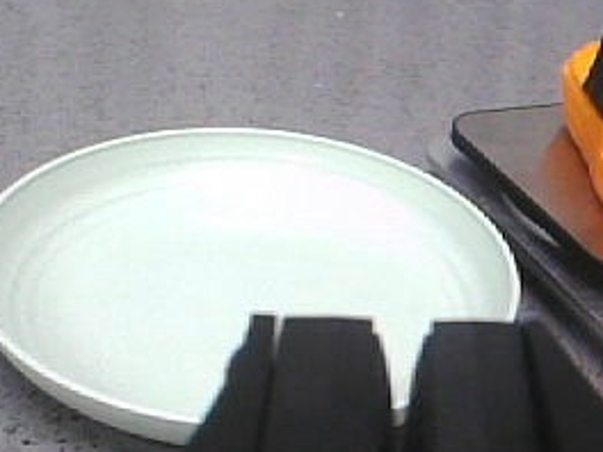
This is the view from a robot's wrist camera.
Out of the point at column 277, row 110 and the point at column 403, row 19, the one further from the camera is the point at column 403, row 19.
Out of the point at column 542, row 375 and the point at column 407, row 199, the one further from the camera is the point at column 407, row 199.
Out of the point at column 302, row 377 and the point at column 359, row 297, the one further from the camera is the point at column 359, row 297.
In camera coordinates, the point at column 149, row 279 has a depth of 0.44 metres.
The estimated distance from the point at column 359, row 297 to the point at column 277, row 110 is 0.19 metres.
